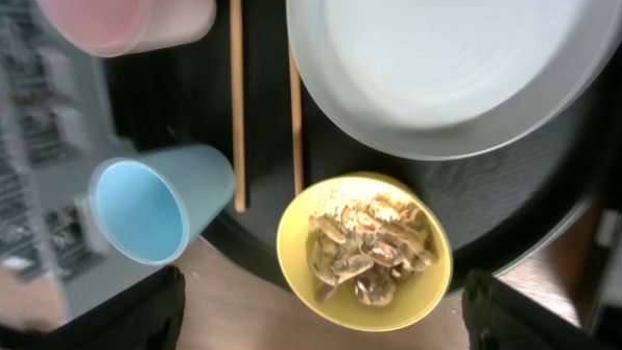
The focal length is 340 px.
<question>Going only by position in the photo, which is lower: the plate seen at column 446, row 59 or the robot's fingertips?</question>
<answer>The robot's fingertips</answer>
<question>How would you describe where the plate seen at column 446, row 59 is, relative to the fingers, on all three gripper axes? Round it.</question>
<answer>Right: 8 cm, up: 4 cm, forward: 16 cm</answer>
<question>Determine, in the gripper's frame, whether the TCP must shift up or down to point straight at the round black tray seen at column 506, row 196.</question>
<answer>Down</answer>
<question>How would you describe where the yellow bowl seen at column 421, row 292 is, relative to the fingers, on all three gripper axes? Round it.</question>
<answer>Right: 7 cm, down: 11 cm, forward: 11 cm</answer>
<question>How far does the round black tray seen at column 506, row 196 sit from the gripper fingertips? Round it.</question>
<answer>19 cm</answer>
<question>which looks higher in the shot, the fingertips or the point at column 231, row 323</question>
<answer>The fingertips</answer>
